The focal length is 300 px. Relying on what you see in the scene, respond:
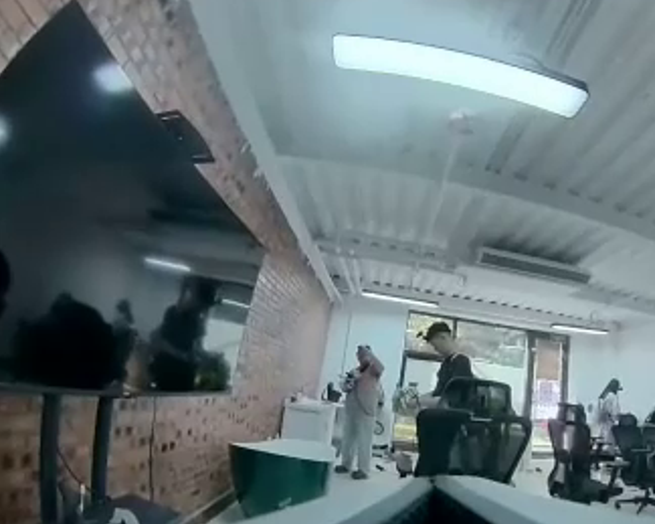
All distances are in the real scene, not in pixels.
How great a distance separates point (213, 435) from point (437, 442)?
172.5cm

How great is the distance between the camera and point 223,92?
1.832 metres

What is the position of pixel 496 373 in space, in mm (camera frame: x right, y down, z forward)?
(2758, 1855, 4339)

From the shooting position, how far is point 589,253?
280.6 centimetres

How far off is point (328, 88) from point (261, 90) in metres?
0.539

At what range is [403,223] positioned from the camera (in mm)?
3572

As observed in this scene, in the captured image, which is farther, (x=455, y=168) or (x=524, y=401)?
(x=524, y=401)

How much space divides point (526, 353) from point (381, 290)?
284.6 centimetres

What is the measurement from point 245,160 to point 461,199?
1.974 m

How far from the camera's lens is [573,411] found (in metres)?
1.801

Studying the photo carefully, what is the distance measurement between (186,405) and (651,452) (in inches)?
179.17

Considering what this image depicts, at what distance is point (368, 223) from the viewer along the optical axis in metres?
3.775

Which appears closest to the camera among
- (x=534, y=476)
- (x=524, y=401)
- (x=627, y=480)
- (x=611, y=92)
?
(x=611, y=92)

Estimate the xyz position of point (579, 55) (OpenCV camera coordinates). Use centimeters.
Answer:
(130.6, -131.1, 125.8)

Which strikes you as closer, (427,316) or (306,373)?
(306,373)

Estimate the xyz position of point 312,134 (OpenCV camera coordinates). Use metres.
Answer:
(-0.165, -1.090, 2.704)

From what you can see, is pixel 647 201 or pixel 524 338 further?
pixel 524 338

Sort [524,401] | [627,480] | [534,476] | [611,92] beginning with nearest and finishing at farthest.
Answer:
[611,92]
[627,480]
[534,476]
[524,401]

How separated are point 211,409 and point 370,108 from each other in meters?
2.459

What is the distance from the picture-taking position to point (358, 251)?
411.1cm

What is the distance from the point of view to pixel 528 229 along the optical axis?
2.871 metres

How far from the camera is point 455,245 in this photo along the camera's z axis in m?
3.611

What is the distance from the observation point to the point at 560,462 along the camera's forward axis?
1.712m
